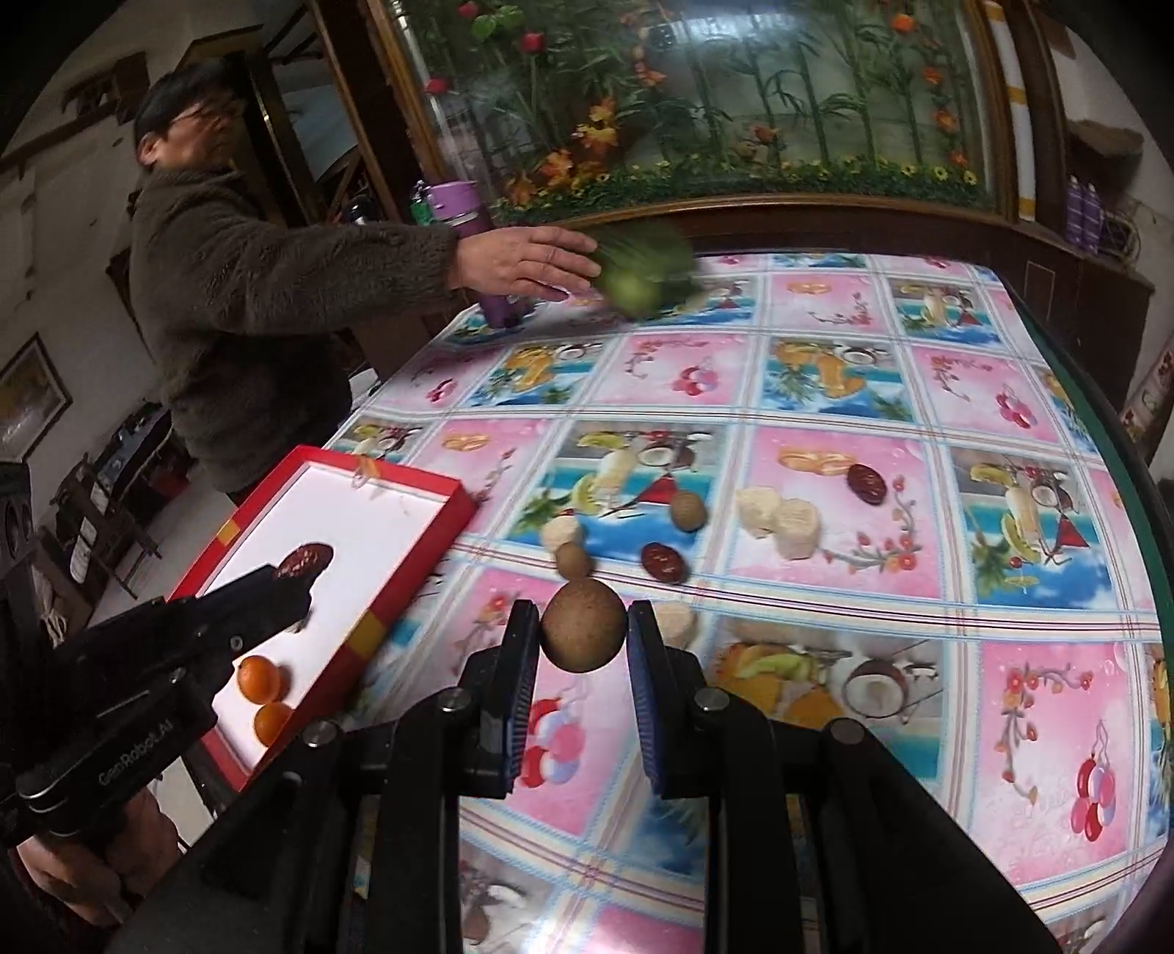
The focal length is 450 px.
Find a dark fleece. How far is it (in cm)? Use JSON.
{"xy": [241, 308], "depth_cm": 35.2}
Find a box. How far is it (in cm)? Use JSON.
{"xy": [411, 580], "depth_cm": 26.7}
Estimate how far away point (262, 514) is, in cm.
38.2
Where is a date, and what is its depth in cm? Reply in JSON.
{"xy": [305, 561], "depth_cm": 14.6}
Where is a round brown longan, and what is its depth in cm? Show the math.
Position in the image: (583, 634)
Edges: (554, 666), (612, 589)
Span in pixels = √((612 − 554)² + (666 − 589)²) = 96 px
Real span ≈ 2.5 cm
Distance from the camera = focal length × real span ÷ span in pixels = 450 × 2.5 ÷ 96 = 11.7 cm
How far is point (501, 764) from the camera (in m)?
0.065
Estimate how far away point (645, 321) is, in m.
0.468
